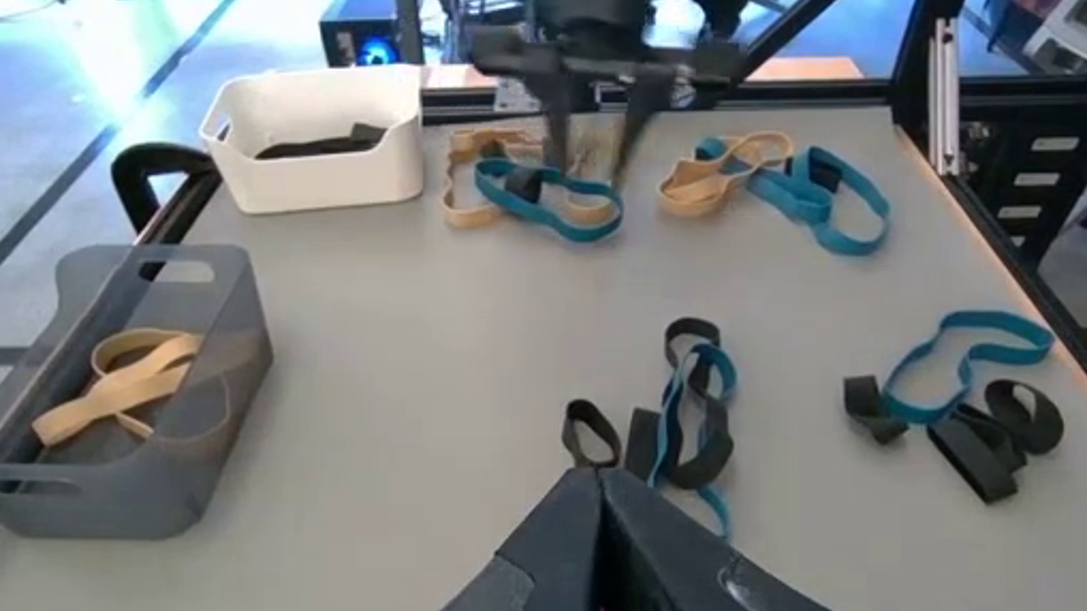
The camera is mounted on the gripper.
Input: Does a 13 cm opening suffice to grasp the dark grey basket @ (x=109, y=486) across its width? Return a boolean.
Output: false
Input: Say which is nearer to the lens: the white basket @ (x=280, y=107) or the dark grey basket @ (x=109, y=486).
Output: the dark grey basket
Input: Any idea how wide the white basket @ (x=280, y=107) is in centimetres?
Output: about 18.7 cm
